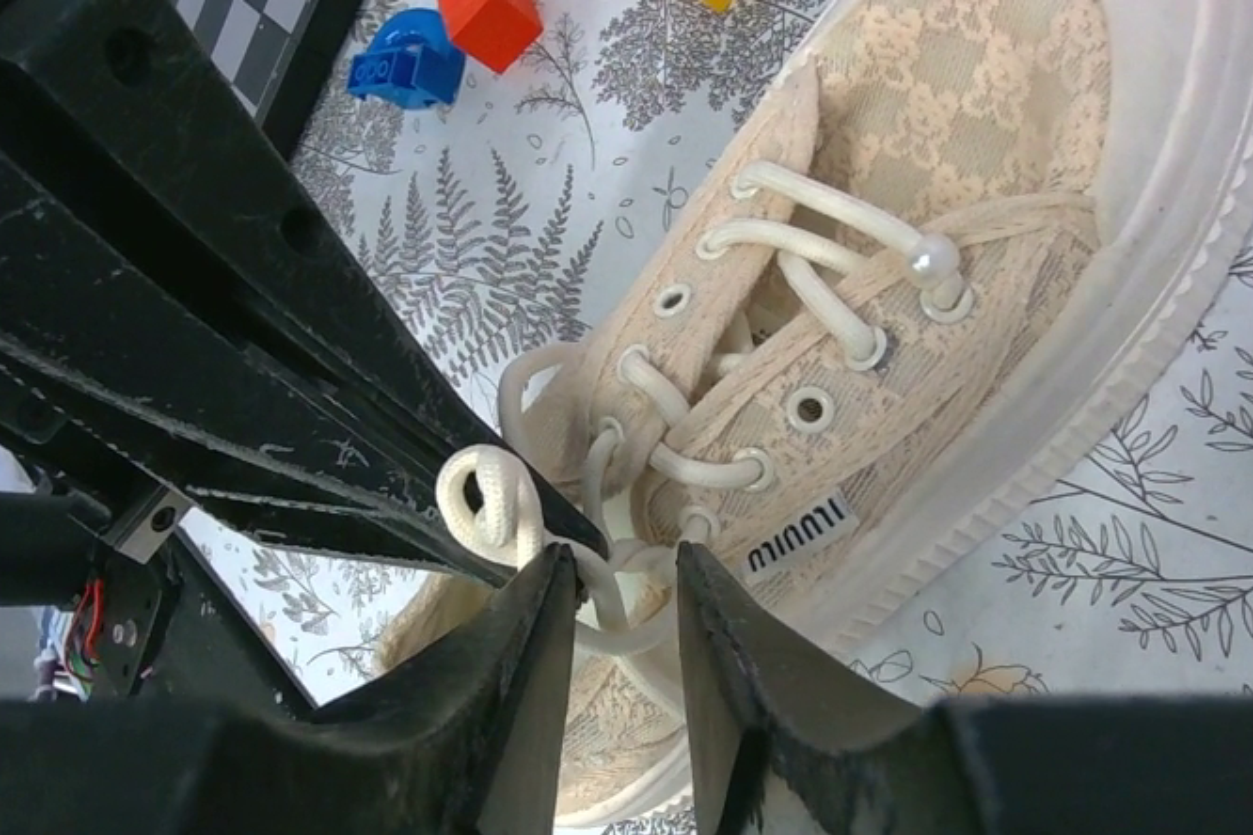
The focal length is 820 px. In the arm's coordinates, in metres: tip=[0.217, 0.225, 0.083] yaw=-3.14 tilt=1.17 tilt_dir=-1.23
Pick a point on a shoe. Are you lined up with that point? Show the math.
Shoe: pixel (926, 286)
Going straight down, the gripper lands at: (666, 563)
Offset right in the image ≈ 0.052 m
Offset up in the image ≈ 0.047 m
Image right, in the arm's axes = (cos(yaw), sin(yaw)) = (cos(-3.14), sin(-3.14)) = (-1.000, -0.002)
Image up, in the arm's axes = (-sin(yaw), cos(yaw)) = (0.002, -1.000)
Move = offset right · image right + offset up · image up = 0.052 · (-1.000, -0.002) + 0.047 · (0.002, -1.000) = (-0.052, -0.047) m
Goal = tip + move = (0.217, 0.225) + (-0.052, -0.047) = (0.165, 0.178) m
Length of the move = √((-0.052)² + (-0.047)²) = 0.070 m
Lined up (within 0.02 m)? 0.070 ≥ 0.02, so no
